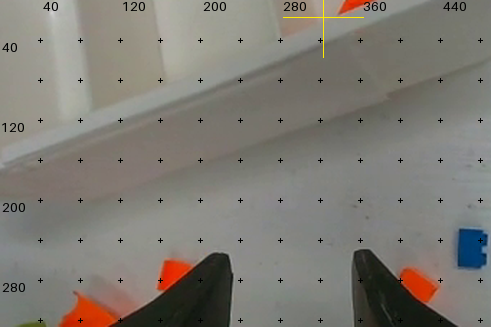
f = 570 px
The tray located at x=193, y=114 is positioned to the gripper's left.
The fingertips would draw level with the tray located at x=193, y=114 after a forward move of 7.6 cm.
